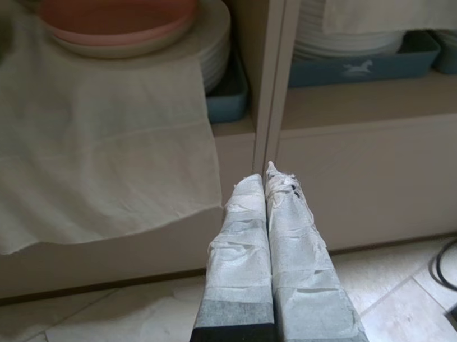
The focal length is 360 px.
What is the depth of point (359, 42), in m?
0.481
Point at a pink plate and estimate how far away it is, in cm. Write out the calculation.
Location: (92, 23)
Endpoints: (44, 22), (186, 22)
Size in the image = 186 − 44 = 142 px
Physical size ≈ 16.2 cm
Depth = focal length × physical size / size in the image = 360 × 16.2 / 142 = 41.1 cm
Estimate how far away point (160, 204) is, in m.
0.490
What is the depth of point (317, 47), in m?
0.479
